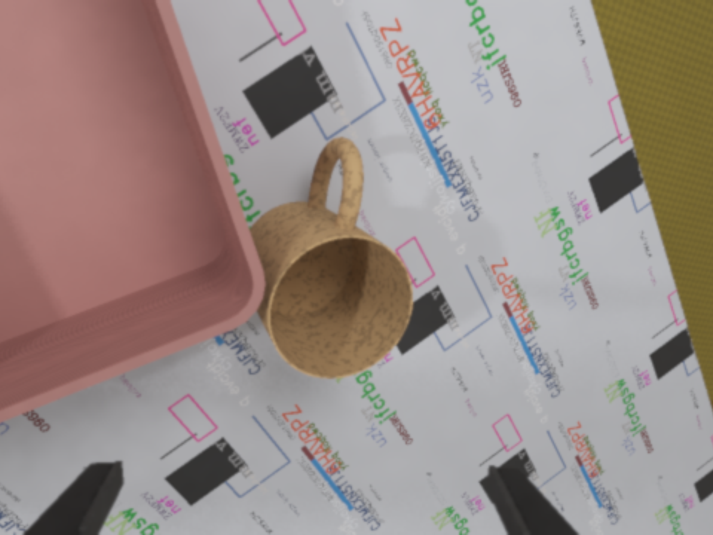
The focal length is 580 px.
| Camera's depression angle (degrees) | 61 |
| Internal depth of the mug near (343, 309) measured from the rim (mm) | 75 |
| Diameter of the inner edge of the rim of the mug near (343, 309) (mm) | 71 |
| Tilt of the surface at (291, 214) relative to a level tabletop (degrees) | 89 |
